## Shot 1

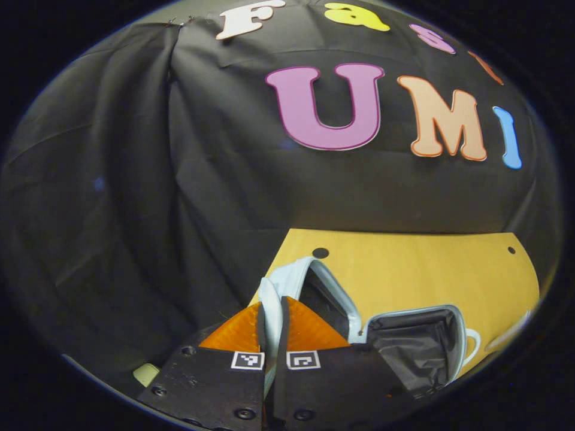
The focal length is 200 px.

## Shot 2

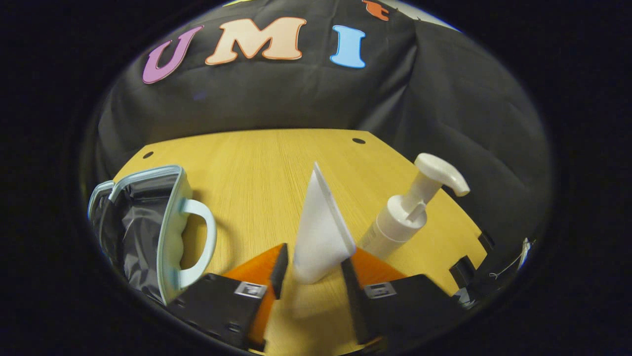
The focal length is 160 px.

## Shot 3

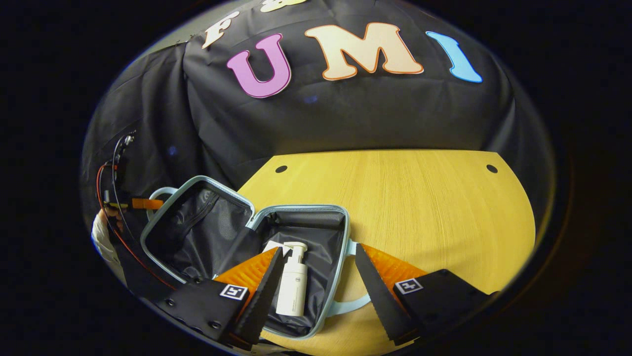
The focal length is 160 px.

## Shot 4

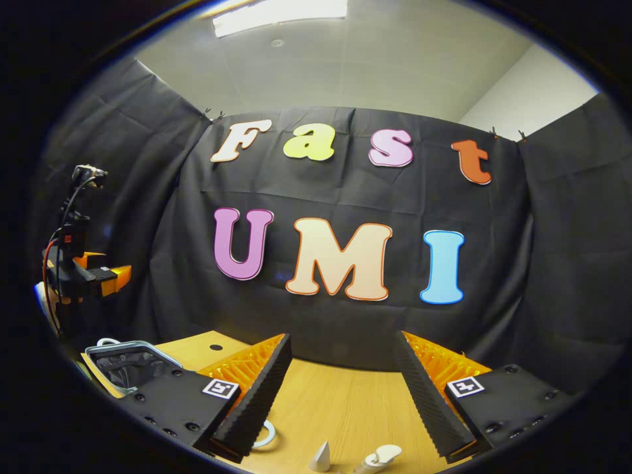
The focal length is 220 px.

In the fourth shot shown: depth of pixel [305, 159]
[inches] 35.3 in or so.
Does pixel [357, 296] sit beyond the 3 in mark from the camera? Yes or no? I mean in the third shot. Yes.
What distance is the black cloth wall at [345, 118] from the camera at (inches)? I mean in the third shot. 21.5 in.
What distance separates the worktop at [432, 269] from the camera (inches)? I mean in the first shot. About 16.9 in.
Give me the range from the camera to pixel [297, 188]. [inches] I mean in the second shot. I'd say 11.9 in.
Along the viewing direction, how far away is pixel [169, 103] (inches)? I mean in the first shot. Looks like 18.8 in.
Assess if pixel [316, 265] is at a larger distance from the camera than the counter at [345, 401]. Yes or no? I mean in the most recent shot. Yes.
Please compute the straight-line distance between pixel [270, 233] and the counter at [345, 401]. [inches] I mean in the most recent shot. Around 28.3 in.
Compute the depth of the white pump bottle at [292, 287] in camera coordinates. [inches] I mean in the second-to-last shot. Roughly 8.1 in.
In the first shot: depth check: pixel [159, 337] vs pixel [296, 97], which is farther Looks like pixel [159, 337].
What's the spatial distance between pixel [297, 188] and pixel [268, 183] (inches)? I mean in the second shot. I get 2.4 in.
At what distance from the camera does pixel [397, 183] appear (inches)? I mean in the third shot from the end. Close to 14.1 in.
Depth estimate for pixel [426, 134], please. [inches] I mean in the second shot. Pixel [426, 134] sits about 26.2 in away.
